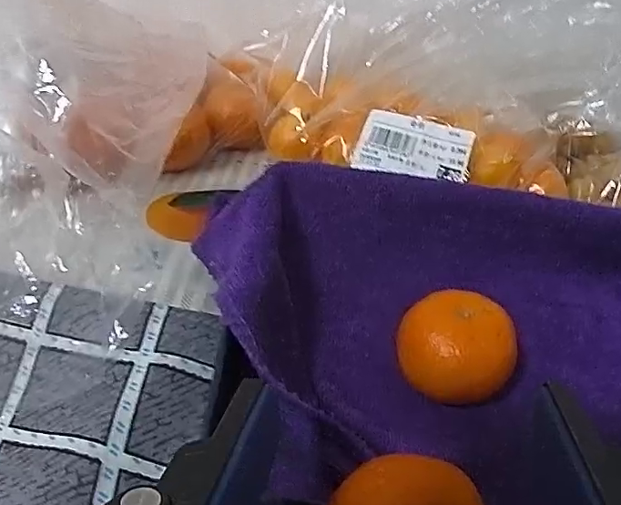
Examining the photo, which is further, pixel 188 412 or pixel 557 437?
pixel 188 412

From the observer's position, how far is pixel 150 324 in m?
0.20

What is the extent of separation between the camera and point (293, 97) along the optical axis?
0.30m

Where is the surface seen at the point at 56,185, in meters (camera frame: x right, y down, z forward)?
(-0.105, -0.027, 0.212)

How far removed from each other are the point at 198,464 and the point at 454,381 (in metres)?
0.10

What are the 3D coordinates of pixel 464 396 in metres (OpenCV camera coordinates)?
(0.048, 0.046, 0.170)

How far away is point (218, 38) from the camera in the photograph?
34.3 centimetres

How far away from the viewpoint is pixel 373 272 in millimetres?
219

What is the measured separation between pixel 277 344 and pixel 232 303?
0.061 feet

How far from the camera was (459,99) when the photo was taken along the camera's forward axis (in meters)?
0.30

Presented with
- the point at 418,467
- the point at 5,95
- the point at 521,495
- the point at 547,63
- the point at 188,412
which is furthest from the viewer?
the point at 547,63

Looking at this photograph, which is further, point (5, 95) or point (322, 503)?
point (5, 95)

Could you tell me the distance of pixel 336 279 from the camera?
0.21m

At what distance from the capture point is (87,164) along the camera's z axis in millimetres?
218

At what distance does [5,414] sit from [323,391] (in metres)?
0.11

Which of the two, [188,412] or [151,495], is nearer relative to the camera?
[151,495]

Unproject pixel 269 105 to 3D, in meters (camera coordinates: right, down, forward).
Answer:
(-0.024, -0.081, 0.302)

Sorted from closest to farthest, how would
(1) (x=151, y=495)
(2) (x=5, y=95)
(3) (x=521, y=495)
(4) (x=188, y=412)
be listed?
(1) (x=151, y=495), (3) (x=521, y=495), (4) (x=188, y=412), (2) (x=5, y=95)

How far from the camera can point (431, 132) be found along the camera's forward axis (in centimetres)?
27.8

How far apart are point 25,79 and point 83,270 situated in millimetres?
92

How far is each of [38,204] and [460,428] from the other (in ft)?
0.59

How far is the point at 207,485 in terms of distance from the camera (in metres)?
0.08

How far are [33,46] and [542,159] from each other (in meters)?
0.27
